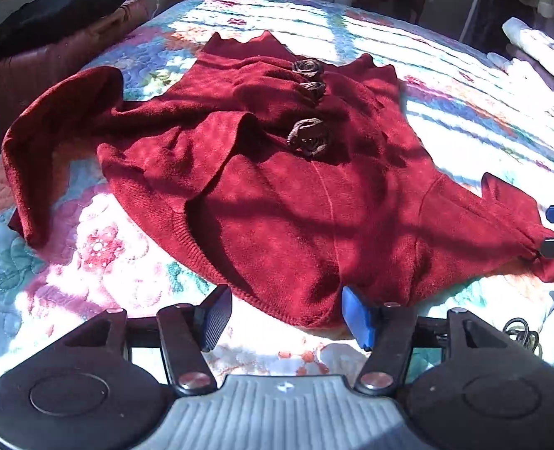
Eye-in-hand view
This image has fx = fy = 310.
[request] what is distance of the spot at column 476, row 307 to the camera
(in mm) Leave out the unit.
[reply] 237
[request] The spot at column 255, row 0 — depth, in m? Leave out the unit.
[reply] 0.752
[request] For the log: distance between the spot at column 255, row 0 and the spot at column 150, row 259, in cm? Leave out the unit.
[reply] 86.9
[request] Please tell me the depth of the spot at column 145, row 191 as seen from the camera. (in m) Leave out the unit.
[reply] 0.257
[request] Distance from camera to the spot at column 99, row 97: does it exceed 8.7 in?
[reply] Yes
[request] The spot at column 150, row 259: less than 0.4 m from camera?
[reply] Yes
